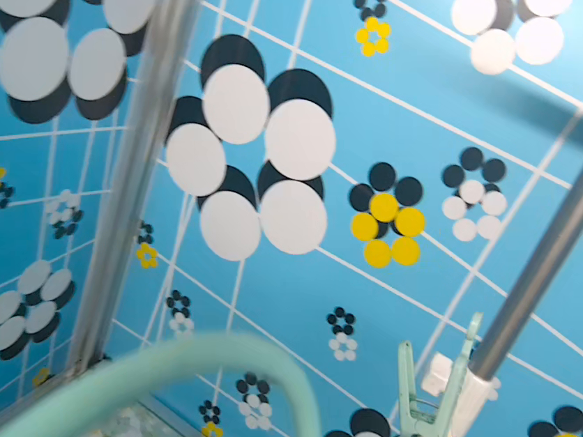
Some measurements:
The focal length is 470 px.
How far from the spot at pixel (x=356, y=419) is the spot at pixel (x=178, y=8)? (in mm) No need to be exact. Format: JSON
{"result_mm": 546}

Checking: how far is the spot at pixel (x=23, y=118) from the spot at pixel (x=513, y=318)? (in mm) No need to be exact. Format: JSON
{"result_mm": 475}

How long would a straight line from the spot at pixel (x=145, y=185) to the spot at pixel (x=254, y=311) be? (in mm) No need to be exact. Format: JSON
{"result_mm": 228}

Would you say the spot at pixel (x=337, y=357) sits under 900 mm away from the camera? Format: JSON
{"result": true}

How far away does the spot at pixel (x=145, y=185) sit from the point where this was shot? (in mm) No need to be exact. Format: JSON
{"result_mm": 661}

How far away does the spot at pixel (x=23, y=118) sit from the point where this was shot? (in mm) No need to be exact. Format: JSON
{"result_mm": 467}

Which one's further back, the spot at pixel (x=513, y=318) or the spot at pixel (x=356, y=419)? Format: JSON
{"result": "spot at pixel (x=356, y=419)"}

